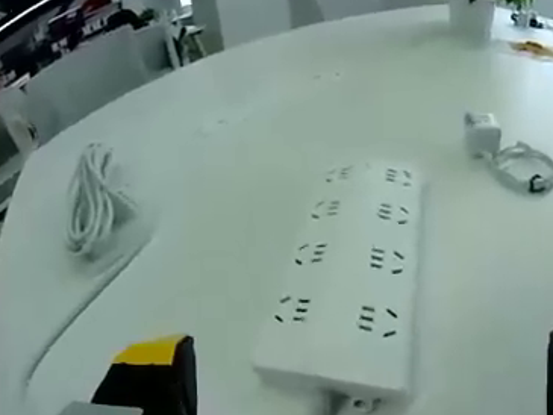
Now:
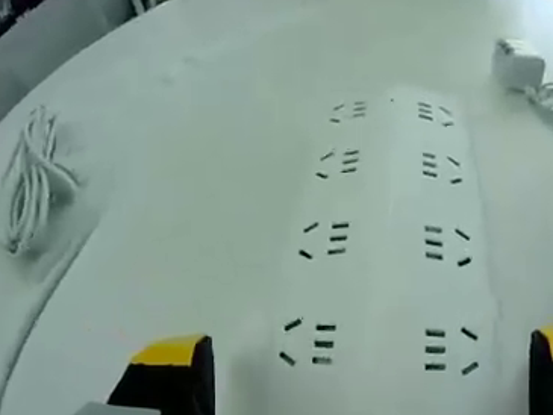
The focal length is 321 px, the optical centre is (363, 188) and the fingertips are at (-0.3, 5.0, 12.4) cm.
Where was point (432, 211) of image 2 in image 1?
[380, 239]
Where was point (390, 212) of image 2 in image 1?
[352, 242]
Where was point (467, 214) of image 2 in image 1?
[405, 242]
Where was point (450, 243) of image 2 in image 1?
[388, 259]
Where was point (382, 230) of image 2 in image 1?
[345, 253]
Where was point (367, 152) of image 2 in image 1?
[344, 202]
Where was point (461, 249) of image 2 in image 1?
[395, 263]
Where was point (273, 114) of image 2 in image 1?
[287, 172]
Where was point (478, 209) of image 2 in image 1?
[414, 240]
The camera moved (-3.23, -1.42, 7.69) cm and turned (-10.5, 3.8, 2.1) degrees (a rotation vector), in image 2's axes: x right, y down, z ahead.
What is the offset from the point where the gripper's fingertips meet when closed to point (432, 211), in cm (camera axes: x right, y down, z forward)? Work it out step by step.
Match in image 1: (380, 239)
Lens distortion: small
Without the rotation = (380, 239) rotated by (10.5, -3.8, -2.1) degrees = (359, 179)
Disparity in x = 359 - 432 = -73 px
Pixels from centre = 359 - 363 = -4 px
Depth = (focal length * move right - pixels from centre * move ahead) / disparity = (321 * (-3.23) - (-4) * 7.69) / (-73) = (-1036.83 - (-30.76)) / (-73) = -1006.07 / (-73) = 13.8 cm
Right of the camera = (x - centre x) * depth / focal length = (432 - 363) * 13.8 / 321 = 3.0 cm
Down from the camera = (y - centre y) * depth / focal length = (211 - 188) * 13.8 / 321 = 1.0 cm
Offset = (right, down, depth) - fingertips = (3.0, 1.0, 13.8) - (-0.3, 5.0, 12.4) = (3.3, -4.0, 1.4) cm
Between the fingers? no
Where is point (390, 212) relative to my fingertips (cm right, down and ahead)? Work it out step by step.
Match in image 1: (352, 242)
Lens distortion: small
Without the rotation = (352, 242) rotated by (10.5, -3.8, -2.1) degrees = (332, 184)
Disparity in x = 332 - 390 = -58 px
Pixels from centre = 332 - 363 = -31 px
Depth = (focal length * move right - pixels from centre * move ahead) / disparity = (321 * (-3.23) - (-31) * 7.69) / (-58) = (-1036.83 - (-238.39)) / (-58) = -798.44 / (-58) = 13.8 cm
Right of the camera = (x - centre x) * depth / focal length = (390 - 363) * 13.8 / 321 = 1.2 cm
Down from the camera = (y - centre y) * depth / focal length = (212 - 188) * 13.8 / 321 = 1.0 cm
Offset = (right, down, depth) - fingertips = (1.2, 1.0, 13.8) - (-0.3, 5.0, 12.4) = (1.5, -4.0, 1.4) cm
Between the fingers? no
